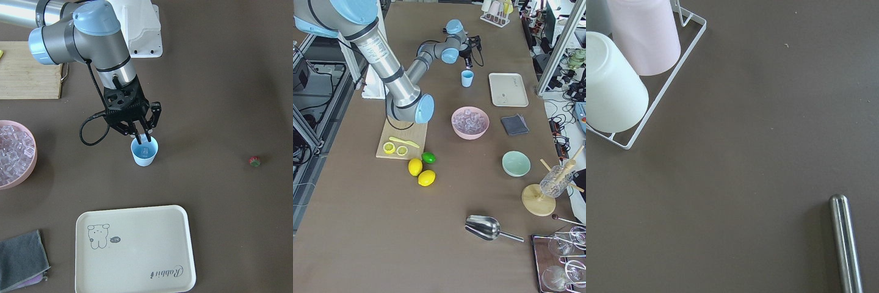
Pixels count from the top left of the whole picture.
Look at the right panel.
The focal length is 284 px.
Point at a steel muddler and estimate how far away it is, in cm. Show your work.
Position in the image: (845, 245)
Edges: (835, 245), (855, 242)
Size in pixels = √((855 − 835)² + (245 − 242)²) = 20 px
Real size ≈ 2.4 cm
Distance from the camera = focal length × real size / size in pixels = 284 × 2.4 / 20 = 34.1 cm
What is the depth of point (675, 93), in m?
0.42
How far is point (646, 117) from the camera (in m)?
0.40
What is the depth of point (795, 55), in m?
0.44
